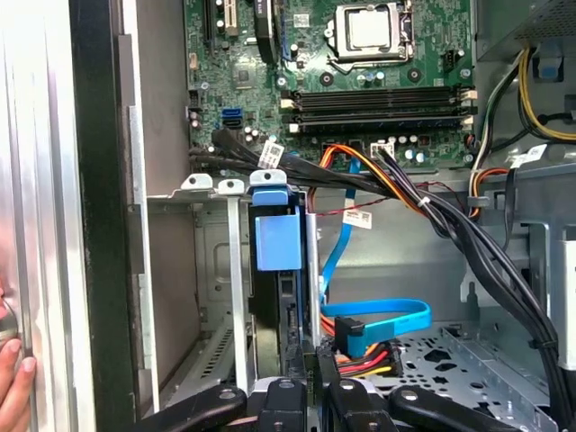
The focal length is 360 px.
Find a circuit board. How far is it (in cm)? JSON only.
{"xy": [229, 74], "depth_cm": 30.5}
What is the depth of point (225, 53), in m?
0.30
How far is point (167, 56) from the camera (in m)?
0.26
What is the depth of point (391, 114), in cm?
29.7
